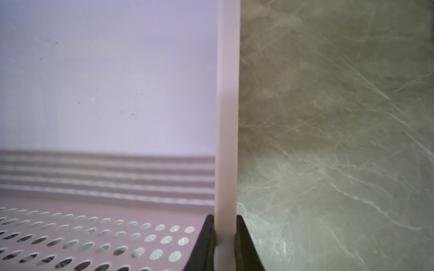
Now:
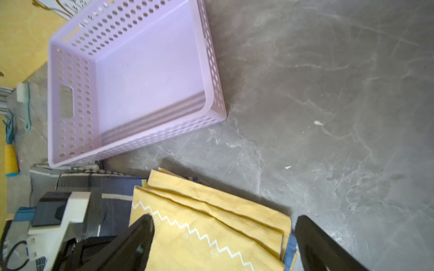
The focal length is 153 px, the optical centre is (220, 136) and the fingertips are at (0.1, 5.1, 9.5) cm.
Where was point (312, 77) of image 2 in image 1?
[371, 223]
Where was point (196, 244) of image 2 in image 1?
out of view
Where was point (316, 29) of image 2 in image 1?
[398, 158]
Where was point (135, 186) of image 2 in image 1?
out of view
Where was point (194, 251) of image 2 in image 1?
out of view
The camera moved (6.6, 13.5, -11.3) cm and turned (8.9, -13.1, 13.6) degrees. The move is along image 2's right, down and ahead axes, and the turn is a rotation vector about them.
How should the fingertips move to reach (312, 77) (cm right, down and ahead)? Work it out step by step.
In image 1: (371, 223)
Lens distortion: small
Without the rotation = (371, 223) rotated by (-8.9, 13.1, -13.6) degrees = (522, 235)
Shift in x = 522 - 312 = 210 px
Pixels from centre = 522 - 220 = 302 px
Depth = (focal length · move right - pixels from centre · move ahead) / shift = (153 · 6.6 - 302 · (-11.3)) / 210 = (1009.8 - (-3412.6)) / 210 = 4422.4 / 210 = 21.1 cm
Right of the camera ≈ 12.7 cm
Down from the camera ≈ -7.6 cm
Offset = (right, down, depth) - fingertips = (12.7, -7.6, 21.1) - (0.1, 5.1, 9.5) = (12.6, -12.7, 11.6) cm
Between the fingers? no
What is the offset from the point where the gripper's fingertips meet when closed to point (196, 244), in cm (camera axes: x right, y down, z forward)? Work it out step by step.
In image 1: out of view, so can't triangulate
Depth by eye ≈ 22.9 cm
Right of the camera ≈ -3.6 cm
Down from the camera ≈ 15.3 cm
Offset = (right, down, depth) - fingertips = (-3.6, 15.3, 22.9) - (0.1, 5.1, 9.5) = (-3.7, 10.2, 13.4) cm
Between the fingers? no
